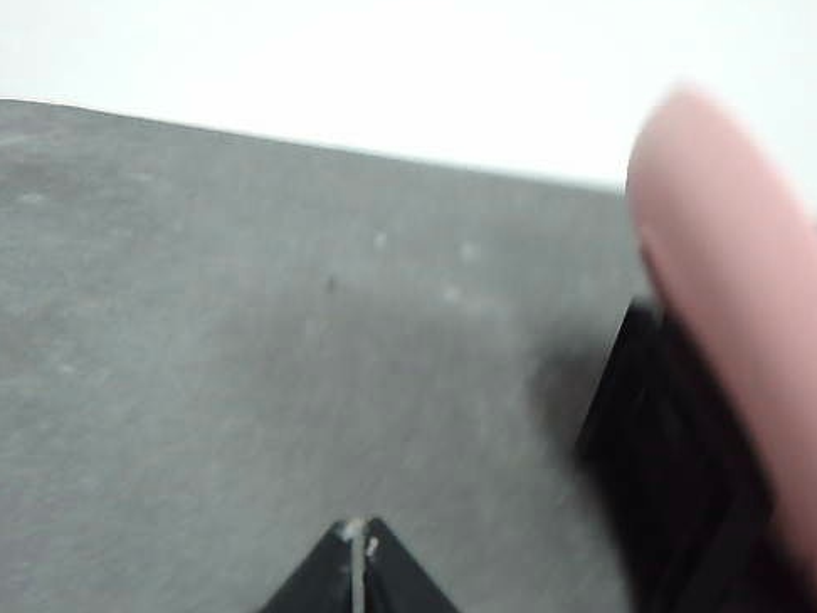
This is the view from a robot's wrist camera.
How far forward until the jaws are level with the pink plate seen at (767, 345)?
Looks like 0.078 meters.
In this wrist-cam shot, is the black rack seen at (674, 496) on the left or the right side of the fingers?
The answer is right.
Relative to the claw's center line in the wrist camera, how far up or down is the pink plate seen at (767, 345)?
Target offset 0.007 meters up.
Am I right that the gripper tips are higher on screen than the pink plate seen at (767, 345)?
No.
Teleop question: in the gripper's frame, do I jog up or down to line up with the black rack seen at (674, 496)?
Shift down.
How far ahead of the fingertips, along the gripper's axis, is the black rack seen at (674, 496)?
About 0.129 meters along the axis.
